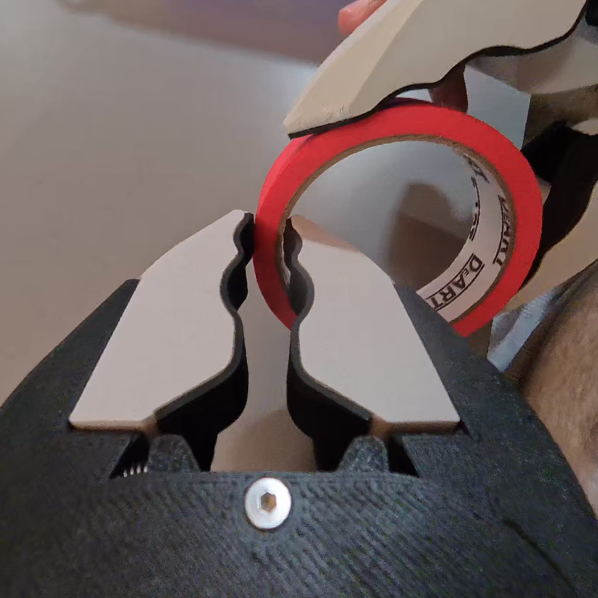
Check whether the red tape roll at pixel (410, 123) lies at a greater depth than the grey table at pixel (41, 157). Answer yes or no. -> No.
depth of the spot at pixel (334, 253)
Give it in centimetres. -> Measured from the camera, the spot at pixel (334, 253) is 10.4 cm away.
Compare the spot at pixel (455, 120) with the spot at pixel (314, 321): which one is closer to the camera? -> From the camera's viewpoint, the closer of the spot at pixel (455, 120) and the spot at pixel (314, 321) is the spot at pixel (314, 321).
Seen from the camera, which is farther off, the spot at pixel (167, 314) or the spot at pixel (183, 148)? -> Out of the spot at pixel (167, 314) and the spot at pixel (183, 148), the one further from the camera is the spot at pixel (183, 148).
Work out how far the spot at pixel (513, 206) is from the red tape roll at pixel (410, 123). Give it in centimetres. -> From the spot at pixel (513, 206) to the red tape roll at pixel (410, 123) it is 4.5 cm.
